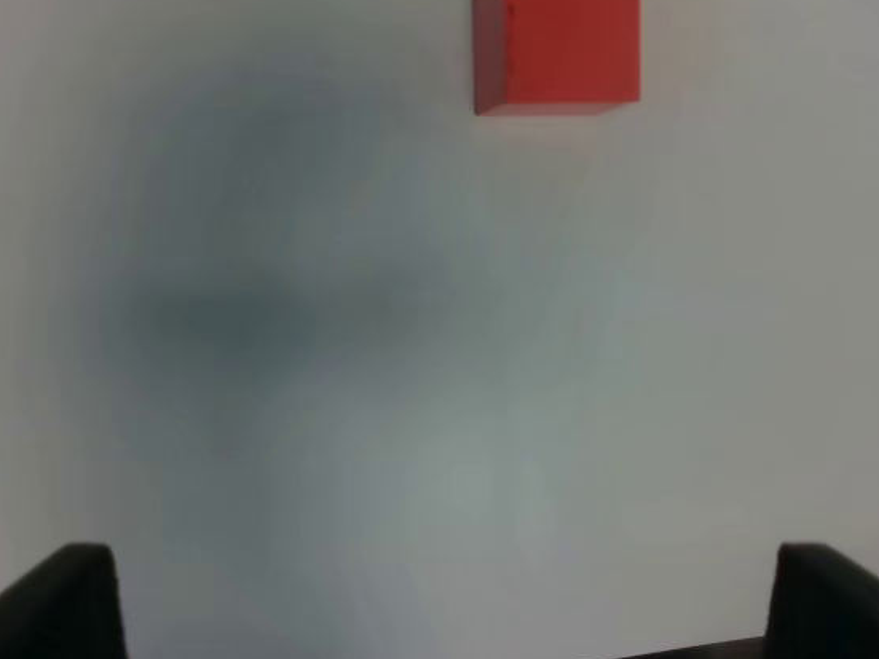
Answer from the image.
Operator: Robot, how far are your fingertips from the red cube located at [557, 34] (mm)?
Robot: 203 mm
